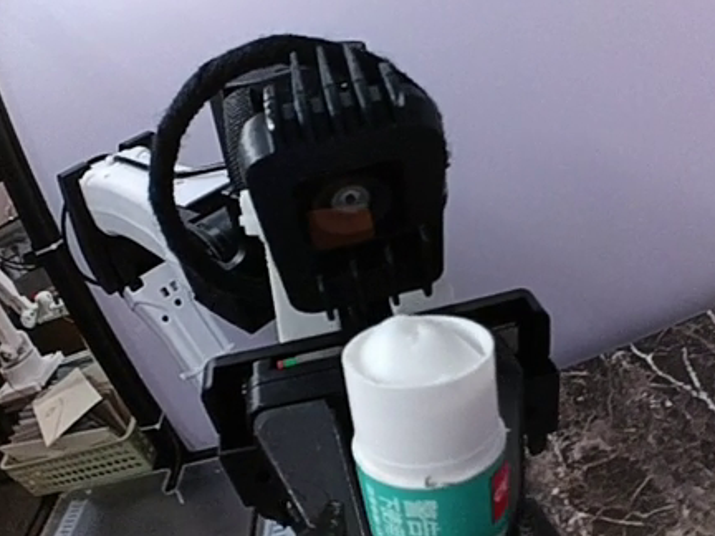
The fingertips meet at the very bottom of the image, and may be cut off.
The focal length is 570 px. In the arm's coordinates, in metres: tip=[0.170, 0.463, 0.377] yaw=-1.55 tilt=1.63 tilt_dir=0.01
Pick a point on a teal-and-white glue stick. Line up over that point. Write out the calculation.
Teal-and-white glue stick: pixel (421, 374)
Where the gripper would land: (428, 524)
Gap right in the picture ≈ 0.011 m
Gap up in the picture ≈ -0.010 m (measured in the arm's xy plane; from this camera angle, the point appears above the landing spot)
Picture right, in the arm's axes = (cos(yaw), sin(yaw)) = (cos(-1.55), sin(-1.55)) = (0.021, -1.000)
Picture up, in the arm's axes = (-sin(yaw), cos(yaw)) = (1.000, 0.021)
Move = gap right · picture right + gap up · picture up = 0.011 · (0.021, -1.000) + (-0.010) · (1.000, 0.021) = (-0.010, -0.011) m
Goal = tip + move = (0.170, 0.463) + (-0.010, -0.011) = (0.160, 0.452) m
Distance to move = √((-0.010)² + (-0.011)²) = 0.015 m
Lined up to begin with (within 0.02 m)? 0.015 < 0.02, so yes
